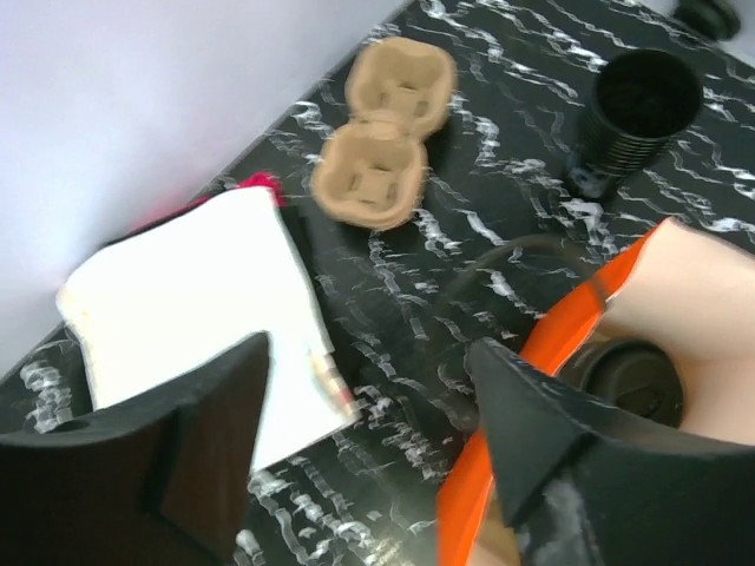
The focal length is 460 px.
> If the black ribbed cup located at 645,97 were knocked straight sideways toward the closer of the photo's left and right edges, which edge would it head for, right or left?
right
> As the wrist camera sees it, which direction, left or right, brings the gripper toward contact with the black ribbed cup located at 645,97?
right
